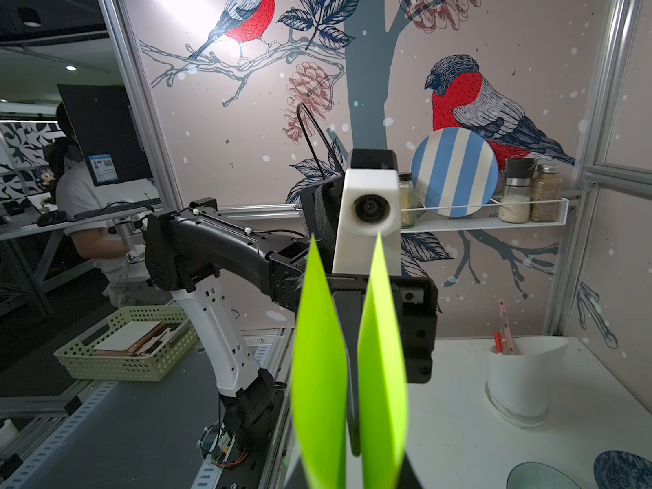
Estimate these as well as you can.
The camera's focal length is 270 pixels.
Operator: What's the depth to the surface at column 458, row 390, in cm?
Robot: Looks like 59.1 centimeters.
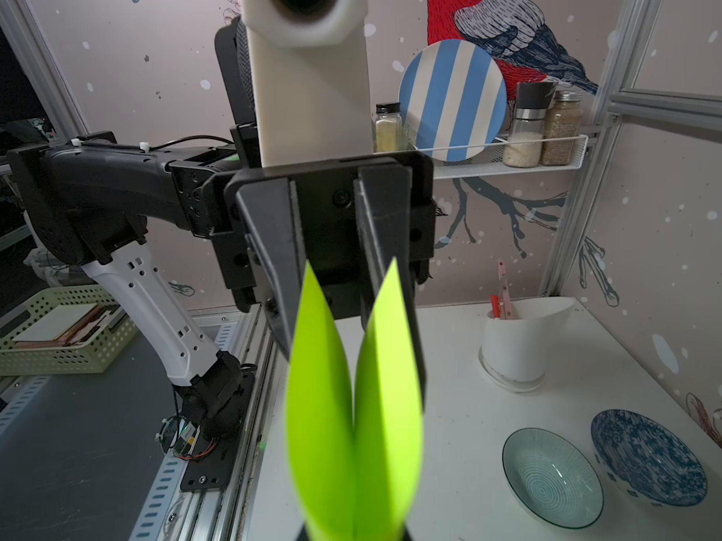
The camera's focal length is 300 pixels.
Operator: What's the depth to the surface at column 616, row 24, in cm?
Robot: Looks like 55.6 centimeters.
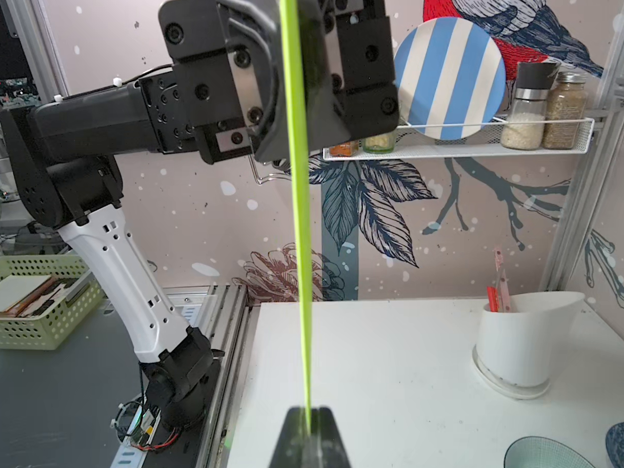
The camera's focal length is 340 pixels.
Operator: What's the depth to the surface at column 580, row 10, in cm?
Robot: Looks like 59.7 centimeters.
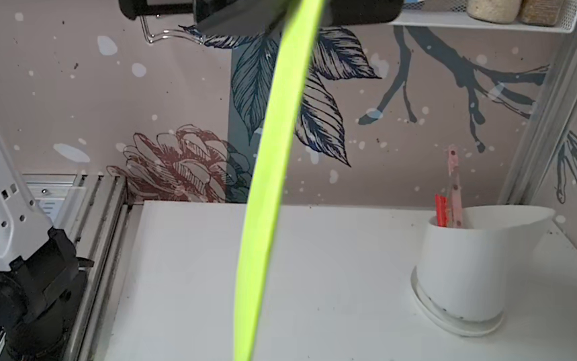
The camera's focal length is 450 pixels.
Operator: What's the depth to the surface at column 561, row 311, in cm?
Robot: Looks like 69.2 centimeters.
